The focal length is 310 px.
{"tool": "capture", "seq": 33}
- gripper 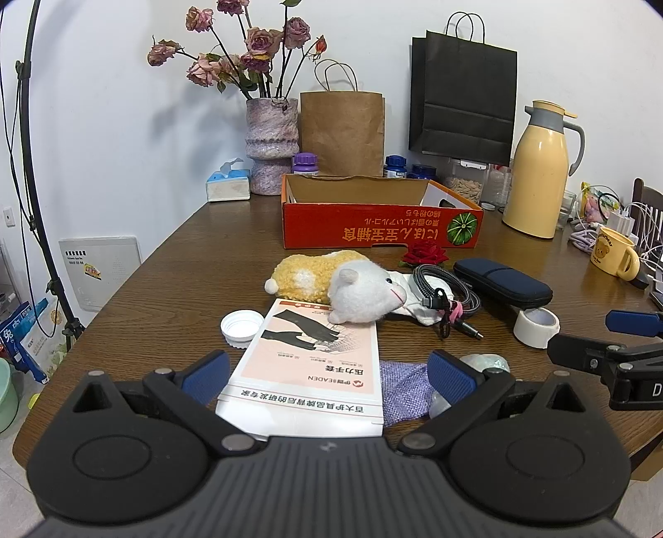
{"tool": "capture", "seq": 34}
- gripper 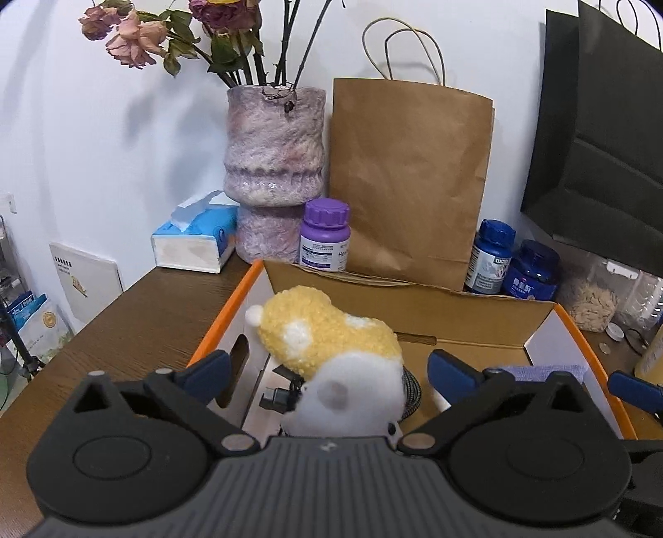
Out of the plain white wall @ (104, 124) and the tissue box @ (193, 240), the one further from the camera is the plain white wall.
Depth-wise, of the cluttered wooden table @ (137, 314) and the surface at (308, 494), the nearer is the surface at (308, 494).
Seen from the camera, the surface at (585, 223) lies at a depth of 275 mm.
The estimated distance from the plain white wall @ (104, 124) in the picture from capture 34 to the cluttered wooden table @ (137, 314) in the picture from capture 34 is 507 mm.
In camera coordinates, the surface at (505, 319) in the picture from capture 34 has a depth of 296 mm.
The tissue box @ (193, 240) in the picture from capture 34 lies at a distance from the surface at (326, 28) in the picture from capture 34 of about 356 mm.
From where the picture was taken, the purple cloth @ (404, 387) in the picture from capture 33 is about 220 mm away.
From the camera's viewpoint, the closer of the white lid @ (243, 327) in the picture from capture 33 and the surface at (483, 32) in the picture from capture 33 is the white lid @ (243, 327) in the picture from capture 33.
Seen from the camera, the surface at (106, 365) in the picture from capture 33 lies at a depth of 230 mm.
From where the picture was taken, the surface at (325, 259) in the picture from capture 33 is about 308 mm away.
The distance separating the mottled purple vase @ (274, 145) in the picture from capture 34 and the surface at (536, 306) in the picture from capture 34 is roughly 342 mm.
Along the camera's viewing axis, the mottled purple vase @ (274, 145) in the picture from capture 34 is 325 mm out.
